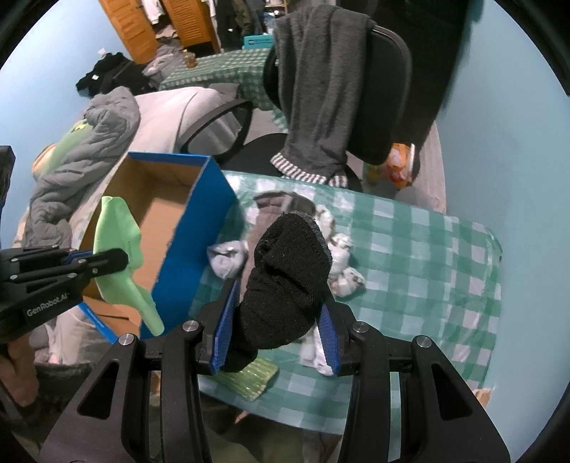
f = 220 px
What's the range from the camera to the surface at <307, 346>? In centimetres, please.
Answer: It's 26.9 centimetres away.
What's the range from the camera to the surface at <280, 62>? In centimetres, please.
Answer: It's 47.9 centimetres away.
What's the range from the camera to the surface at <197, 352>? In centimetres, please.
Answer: It's 6.6 centimetres away.
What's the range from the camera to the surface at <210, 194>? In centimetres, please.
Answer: It's 31.3 centimetres away.
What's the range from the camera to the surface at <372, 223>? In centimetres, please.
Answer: It's 33.1 centimetres away.
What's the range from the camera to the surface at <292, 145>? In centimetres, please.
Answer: It's 66.7 centimetres away.
